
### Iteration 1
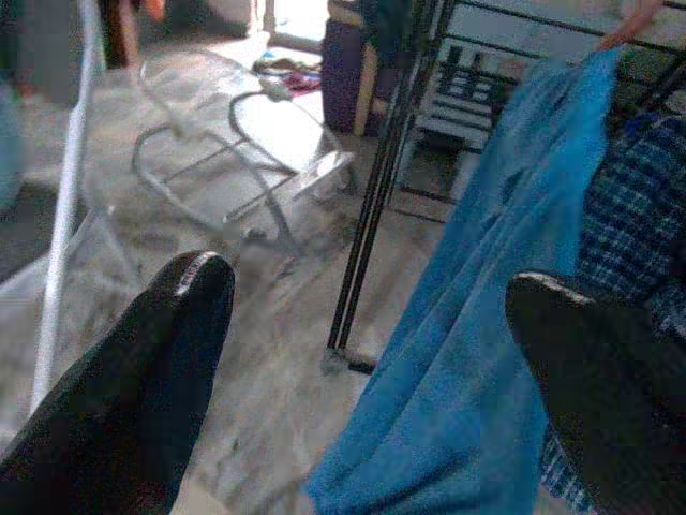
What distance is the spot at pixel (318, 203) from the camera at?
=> 135.0 centimetres
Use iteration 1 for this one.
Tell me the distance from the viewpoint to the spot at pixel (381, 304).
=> 107.9 centimetres

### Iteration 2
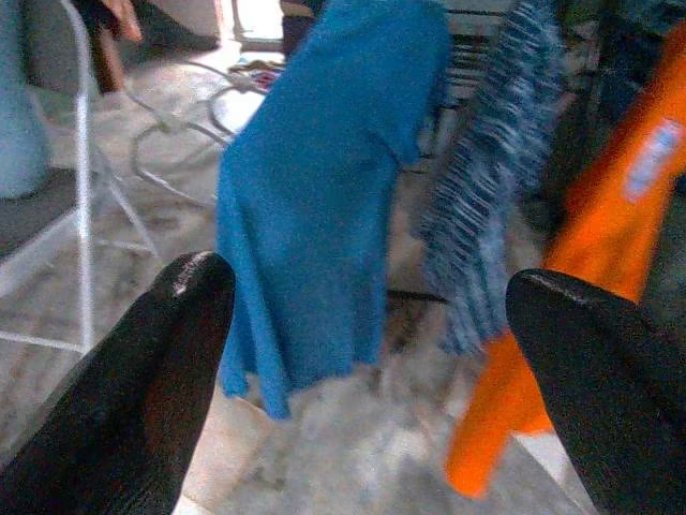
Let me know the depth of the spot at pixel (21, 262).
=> 65.7 centimetres
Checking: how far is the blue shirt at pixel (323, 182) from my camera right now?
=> 49.1 centimetres
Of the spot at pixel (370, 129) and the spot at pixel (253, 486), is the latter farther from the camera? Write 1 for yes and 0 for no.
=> 1
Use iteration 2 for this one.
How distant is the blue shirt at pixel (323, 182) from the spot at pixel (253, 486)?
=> 57.7 centimetres
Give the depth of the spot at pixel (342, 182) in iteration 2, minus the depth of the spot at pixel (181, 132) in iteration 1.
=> -53.9 centimetres
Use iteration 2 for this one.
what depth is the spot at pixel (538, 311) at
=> 9.0 centimetres
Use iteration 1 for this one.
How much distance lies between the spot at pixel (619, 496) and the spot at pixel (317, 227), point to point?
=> 120.8 centimetres
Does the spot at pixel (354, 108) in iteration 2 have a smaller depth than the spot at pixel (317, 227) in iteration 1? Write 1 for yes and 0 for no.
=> 1
